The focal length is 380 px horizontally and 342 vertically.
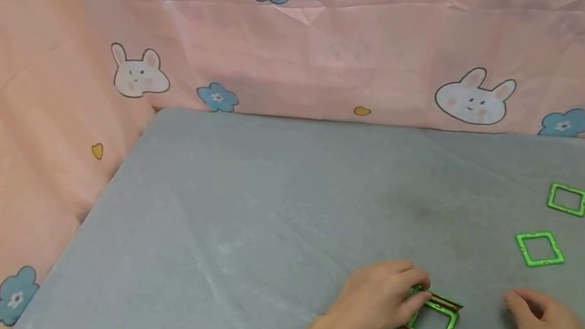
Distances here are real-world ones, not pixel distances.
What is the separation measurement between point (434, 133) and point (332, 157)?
198 mm

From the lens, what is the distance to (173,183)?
69.6 centimetres

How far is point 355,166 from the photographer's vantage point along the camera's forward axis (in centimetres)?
66.4

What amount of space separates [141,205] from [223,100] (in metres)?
0.26

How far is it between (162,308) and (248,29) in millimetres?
472

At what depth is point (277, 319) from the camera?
1.687 feet

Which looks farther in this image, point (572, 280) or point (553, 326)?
point (572, 280)

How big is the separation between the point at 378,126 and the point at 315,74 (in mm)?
168

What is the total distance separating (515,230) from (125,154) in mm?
676

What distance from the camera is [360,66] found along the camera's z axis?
61.8 cm

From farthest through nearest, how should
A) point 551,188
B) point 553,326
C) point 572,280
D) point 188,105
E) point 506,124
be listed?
1. point 188,105
2. point 506,124
3. point 551,188
4. point 572,280
5. point 553,326

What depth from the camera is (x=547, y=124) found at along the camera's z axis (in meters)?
0.61

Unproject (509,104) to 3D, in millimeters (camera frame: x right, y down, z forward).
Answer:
(365, -113, 607)

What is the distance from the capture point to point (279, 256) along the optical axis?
570mm

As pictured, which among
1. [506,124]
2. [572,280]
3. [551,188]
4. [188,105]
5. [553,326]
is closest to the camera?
[553,326]

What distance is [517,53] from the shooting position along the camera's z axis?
21.35 inches

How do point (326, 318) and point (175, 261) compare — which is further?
point (175, 261)

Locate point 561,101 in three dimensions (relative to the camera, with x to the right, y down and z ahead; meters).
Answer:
(0.442, -0.116, 0.581)

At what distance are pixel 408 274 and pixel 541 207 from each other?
29.0cm

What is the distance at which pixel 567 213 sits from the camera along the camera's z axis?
0.53 metres

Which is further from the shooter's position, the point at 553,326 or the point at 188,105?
the point at 188,105

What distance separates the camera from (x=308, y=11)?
578 millimetres

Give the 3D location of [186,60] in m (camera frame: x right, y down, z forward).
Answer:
(-0.181, -0.201, 0.718)
